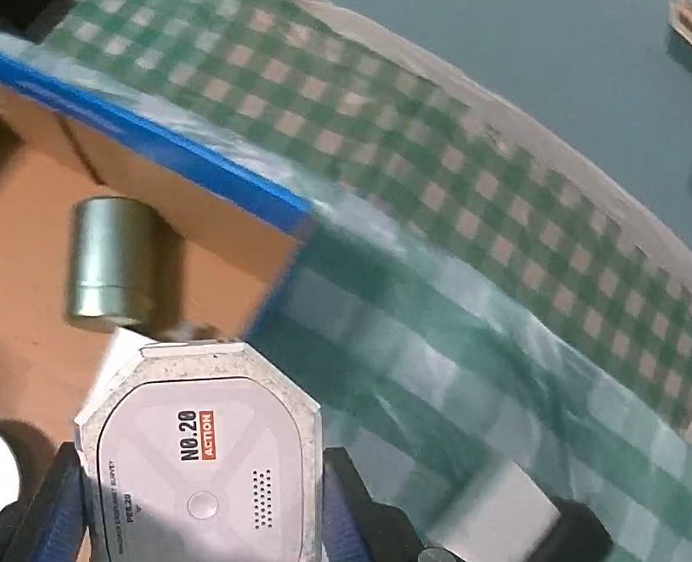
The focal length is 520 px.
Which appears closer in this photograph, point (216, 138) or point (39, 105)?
point (39, 105)

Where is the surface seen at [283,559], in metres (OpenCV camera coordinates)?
(-0.011, 0.060, 0.102)

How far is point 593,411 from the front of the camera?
304mm

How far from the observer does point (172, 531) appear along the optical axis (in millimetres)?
97

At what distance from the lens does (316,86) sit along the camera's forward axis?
724mm

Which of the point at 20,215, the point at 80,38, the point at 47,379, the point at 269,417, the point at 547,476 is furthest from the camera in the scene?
the point at 80,38

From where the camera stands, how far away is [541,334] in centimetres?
30.8

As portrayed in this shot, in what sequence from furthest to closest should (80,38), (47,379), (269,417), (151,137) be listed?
(80,38)
(47,379)
(151,137)
(269,417)

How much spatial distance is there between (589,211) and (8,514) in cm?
81.4

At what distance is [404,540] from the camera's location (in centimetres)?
8.4

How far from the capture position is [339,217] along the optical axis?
0.988ft

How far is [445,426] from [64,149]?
10.19 inches

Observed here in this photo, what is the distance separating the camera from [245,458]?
4.06 inches

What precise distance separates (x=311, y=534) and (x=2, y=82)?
232mm

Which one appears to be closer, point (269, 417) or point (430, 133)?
point (269, 417)

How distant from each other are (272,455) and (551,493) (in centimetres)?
24.8

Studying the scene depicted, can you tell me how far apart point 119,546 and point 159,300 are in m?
0.190

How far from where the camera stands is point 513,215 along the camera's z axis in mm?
720

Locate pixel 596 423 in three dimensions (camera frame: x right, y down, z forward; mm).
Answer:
(167, 84, 303)

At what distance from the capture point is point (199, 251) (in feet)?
0.923

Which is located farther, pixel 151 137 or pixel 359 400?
pixel 359 400

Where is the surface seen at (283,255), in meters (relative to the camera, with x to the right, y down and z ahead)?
(-0.027, -0.011, 0.227)

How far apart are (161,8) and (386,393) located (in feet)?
2.386
